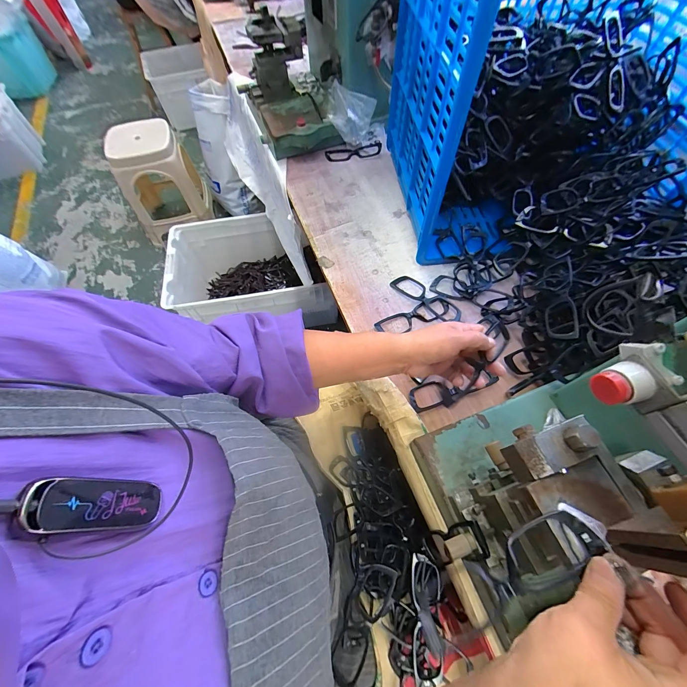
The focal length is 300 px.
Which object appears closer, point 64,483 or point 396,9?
point 64,483

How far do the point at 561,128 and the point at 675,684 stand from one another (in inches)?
26.40

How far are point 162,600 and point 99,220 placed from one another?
2187mm

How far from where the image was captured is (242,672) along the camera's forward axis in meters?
0.175

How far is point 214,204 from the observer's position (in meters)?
1.734

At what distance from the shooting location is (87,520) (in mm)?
154

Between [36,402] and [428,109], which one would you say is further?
[428,109]

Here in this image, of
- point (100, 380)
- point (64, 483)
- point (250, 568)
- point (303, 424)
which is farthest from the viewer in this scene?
point (303, 424)

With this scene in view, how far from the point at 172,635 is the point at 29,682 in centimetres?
6.4

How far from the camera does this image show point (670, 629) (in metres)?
0.178

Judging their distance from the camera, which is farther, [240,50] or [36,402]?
[240,50]

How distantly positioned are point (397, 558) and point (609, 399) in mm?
396

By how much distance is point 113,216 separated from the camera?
1.723 meters

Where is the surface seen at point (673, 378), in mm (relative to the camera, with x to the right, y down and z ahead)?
(188, 20, 173)

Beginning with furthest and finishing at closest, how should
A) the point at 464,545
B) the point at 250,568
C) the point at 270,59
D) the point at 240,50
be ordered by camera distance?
1. the point at 240,50
2. the point at 270,59
3. the point at 464,545
4. the point at 250,568

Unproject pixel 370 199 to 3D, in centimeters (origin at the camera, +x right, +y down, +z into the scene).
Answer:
(6.2, -33.1, 69.8)

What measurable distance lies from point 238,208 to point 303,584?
5.887ft

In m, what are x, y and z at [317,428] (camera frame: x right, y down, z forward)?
(-0.047, 0.157, 0.560)

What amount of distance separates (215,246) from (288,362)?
1237 mm

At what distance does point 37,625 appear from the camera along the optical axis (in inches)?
5.08

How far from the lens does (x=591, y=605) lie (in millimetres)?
187

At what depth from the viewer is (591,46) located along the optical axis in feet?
1.646

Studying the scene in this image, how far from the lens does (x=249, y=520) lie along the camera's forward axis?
0.215 meters
